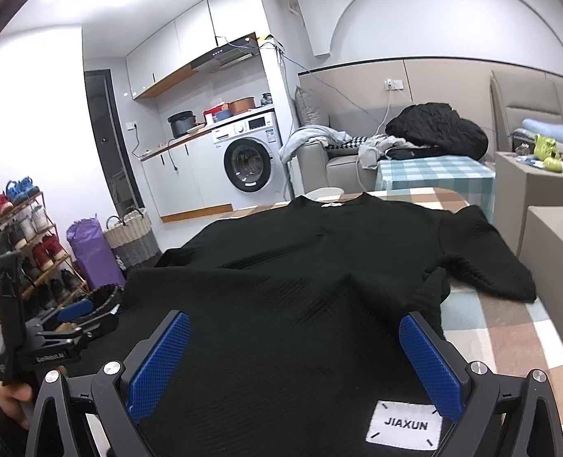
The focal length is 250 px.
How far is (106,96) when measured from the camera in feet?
7.24

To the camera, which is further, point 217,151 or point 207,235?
point 217,151

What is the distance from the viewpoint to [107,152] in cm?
259.8

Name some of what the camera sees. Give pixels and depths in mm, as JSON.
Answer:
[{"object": "tabletop", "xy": [501, 330], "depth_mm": 161}]

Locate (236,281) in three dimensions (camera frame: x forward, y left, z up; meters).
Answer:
(0.333, 0.062, -0.072)

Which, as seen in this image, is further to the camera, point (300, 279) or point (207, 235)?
point (207, 235)

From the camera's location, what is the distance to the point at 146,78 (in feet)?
7.81

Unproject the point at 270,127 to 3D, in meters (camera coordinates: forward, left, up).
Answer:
(2.057, 0.102, 0.883)

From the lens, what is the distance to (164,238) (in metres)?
2.50

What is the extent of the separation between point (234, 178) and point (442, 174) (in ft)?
5.99

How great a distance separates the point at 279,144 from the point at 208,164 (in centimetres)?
84.0

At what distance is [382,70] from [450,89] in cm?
74.0

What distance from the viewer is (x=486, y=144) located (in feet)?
3.97

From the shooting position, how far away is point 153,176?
286.9cm

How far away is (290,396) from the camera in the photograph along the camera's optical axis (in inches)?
6.81

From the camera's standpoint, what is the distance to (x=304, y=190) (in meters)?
2.14

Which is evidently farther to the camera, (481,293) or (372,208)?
(372,208)

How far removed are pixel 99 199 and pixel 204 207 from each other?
125.6 centimetres
